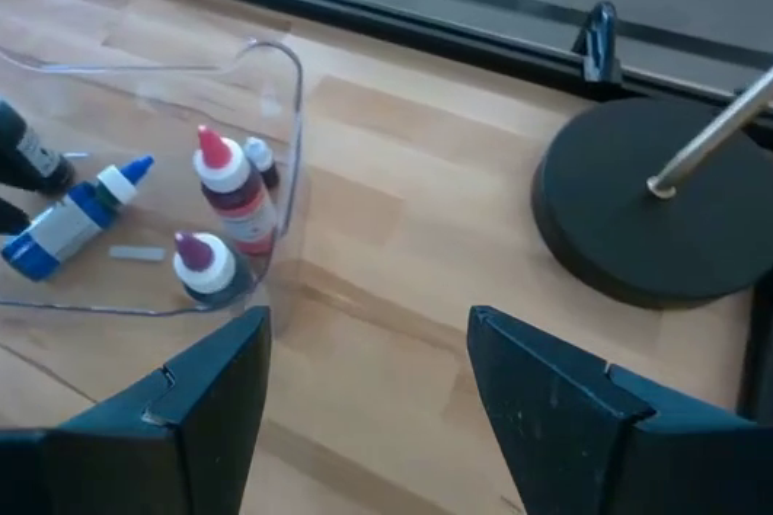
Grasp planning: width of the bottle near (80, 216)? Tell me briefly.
It's about 0.034 m across.

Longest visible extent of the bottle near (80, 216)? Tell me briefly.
Roughly 0.120 m at its longest.

